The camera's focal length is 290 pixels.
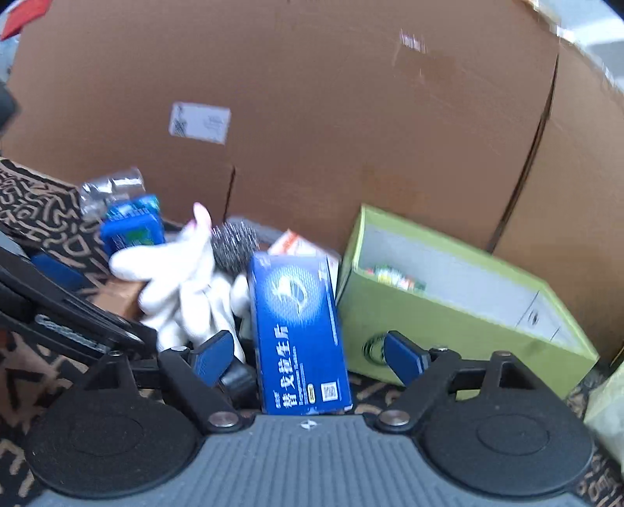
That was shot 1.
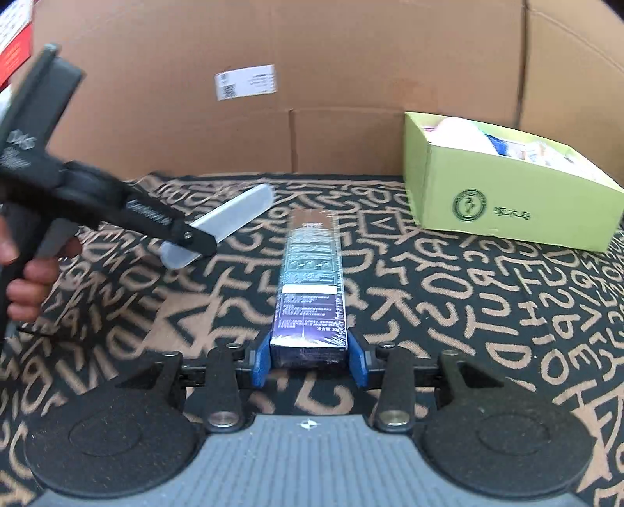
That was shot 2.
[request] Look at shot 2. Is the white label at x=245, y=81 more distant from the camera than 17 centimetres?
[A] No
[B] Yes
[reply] [B]
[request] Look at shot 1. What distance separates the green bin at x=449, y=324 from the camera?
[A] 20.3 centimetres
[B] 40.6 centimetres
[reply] [A]
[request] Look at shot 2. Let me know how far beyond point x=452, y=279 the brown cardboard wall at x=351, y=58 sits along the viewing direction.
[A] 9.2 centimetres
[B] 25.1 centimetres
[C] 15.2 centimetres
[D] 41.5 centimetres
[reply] [A]
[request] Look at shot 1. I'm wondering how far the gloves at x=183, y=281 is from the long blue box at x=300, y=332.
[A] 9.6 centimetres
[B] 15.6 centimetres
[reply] [A]
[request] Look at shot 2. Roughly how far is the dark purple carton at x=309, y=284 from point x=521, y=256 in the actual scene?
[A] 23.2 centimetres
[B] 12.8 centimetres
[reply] [A]
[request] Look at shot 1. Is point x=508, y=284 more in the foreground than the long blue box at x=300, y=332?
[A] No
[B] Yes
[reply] [A]
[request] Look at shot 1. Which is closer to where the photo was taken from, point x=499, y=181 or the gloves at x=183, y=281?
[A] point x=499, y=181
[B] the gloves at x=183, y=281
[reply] [B]
